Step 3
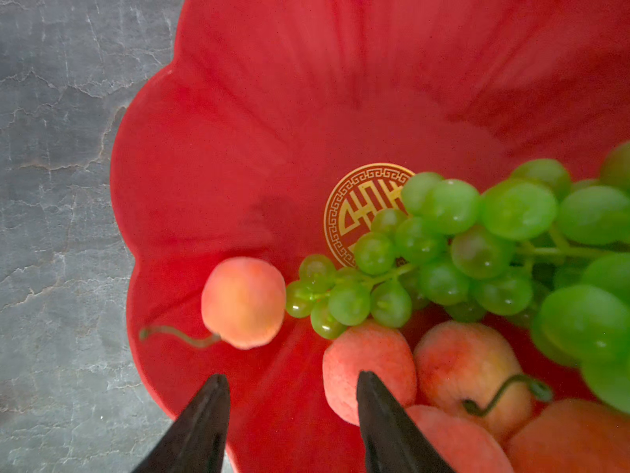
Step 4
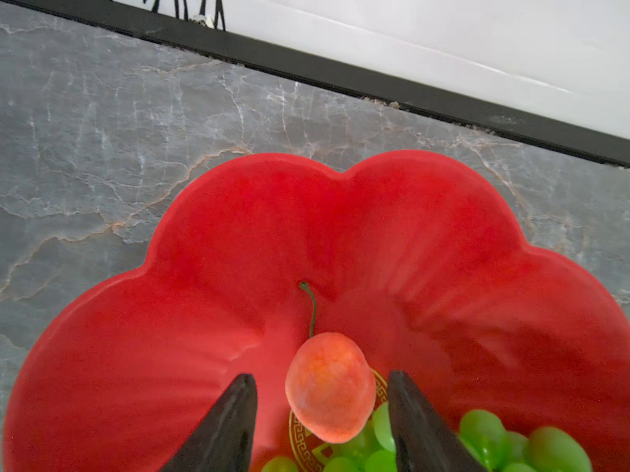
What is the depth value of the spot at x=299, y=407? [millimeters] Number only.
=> 115
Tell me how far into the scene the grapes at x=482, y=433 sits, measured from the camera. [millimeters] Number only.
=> 113
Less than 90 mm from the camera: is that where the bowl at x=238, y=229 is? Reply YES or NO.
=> NO
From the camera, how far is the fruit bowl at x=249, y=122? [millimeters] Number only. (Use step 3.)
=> 144
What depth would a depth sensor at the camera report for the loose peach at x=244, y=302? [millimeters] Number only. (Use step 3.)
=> 120
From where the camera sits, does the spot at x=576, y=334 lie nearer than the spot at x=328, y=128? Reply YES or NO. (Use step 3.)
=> YES
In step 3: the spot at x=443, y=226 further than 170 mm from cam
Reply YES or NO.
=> NO
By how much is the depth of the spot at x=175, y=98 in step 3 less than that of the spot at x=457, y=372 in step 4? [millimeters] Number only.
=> 28
